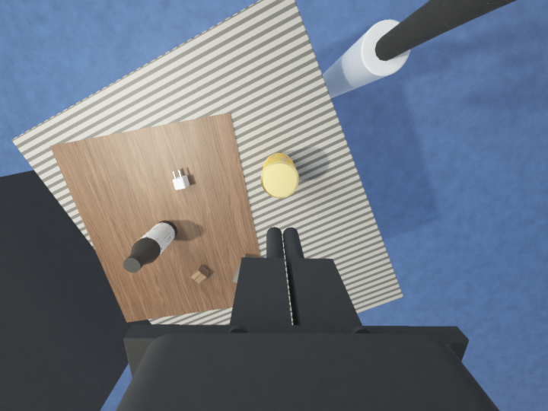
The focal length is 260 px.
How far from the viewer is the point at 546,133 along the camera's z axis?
4.255 feet

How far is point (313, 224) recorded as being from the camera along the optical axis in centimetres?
59.6

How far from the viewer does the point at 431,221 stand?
1.45 meters

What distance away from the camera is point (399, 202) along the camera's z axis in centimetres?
141.2

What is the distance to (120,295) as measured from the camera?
655 mm

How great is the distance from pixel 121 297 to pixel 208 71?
585 mm

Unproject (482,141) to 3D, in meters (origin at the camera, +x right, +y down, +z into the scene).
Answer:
(1.063, -0.328, 1.309)

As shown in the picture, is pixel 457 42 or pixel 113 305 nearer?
pixel 113 305

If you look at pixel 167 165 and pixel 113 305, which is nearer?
pixel 167 165

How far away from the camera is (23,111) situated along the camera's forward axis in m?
1.27

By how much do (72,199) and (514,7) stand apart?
182.7 cm

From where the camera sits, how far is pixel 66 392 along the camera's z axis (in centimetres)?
72.5

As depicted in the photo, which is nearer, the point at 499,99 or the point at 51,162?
the point at 51,162

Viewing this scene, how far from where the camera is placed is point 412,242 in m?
1.49

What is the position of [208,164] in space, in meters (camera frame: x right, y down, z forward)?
(-0.140, -0.087, 0.550)

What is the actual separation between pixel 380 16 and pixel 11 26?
5.449 ft

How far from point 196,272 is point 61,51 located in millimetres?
1319
